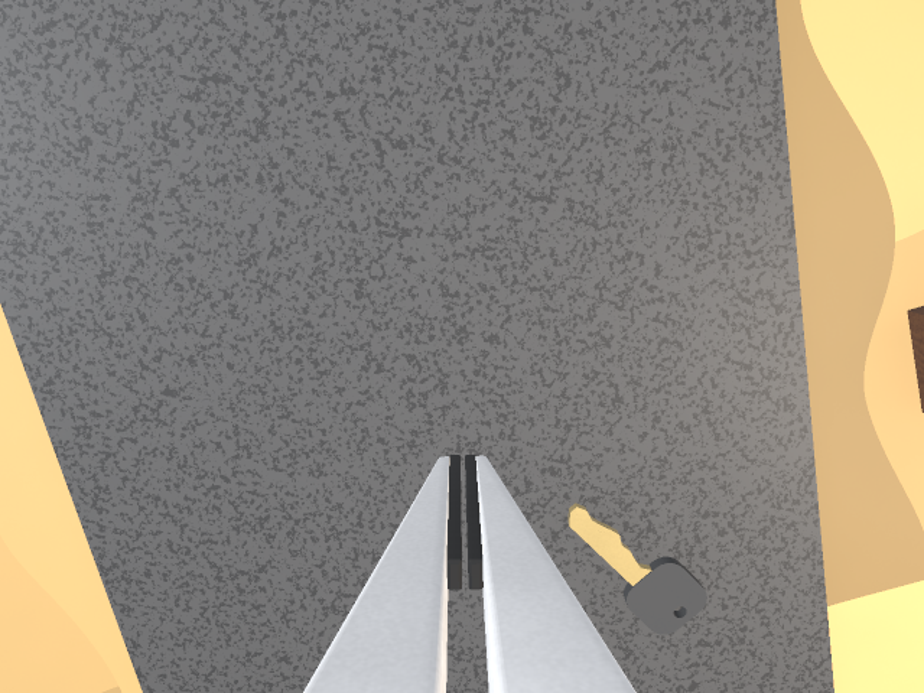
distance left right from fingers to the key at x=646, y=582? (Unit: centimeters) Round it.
6 cm to the right.
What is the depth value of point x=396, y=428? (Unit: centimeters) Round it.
20 cm.
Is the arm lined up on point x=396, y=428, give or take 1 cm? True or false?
False.
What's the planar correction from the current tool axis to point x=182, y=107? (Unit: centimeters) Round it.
7 cm to the left / 8 cm up.
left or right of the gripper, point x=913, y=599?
Right.
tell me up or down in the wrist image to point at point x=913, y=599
Down.
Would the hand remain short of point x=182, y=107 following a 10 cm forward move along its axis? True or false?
False.
